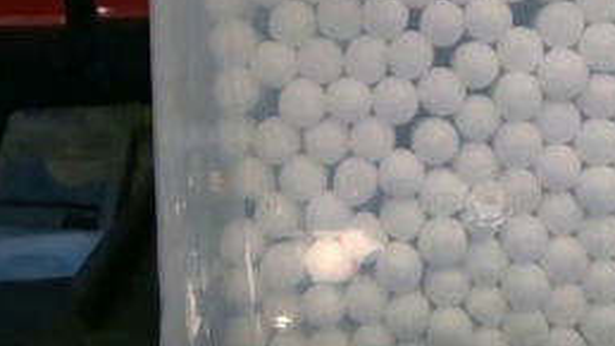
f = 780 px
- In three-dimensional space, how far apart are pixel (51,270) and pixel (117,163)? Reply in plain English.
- A straight line from pixel (51,270) to pixel (117,163) would be 11.5 centimetres long.
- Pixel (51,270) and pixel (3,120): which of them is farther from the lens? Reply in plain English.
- Of pixel (51,270) and pixel (3,120), the more remote from the camera is pixel (3,120).
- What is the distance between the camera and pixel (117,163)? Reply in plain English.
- The range from the camera to pixel (117,163) is 78.4 centimetres.
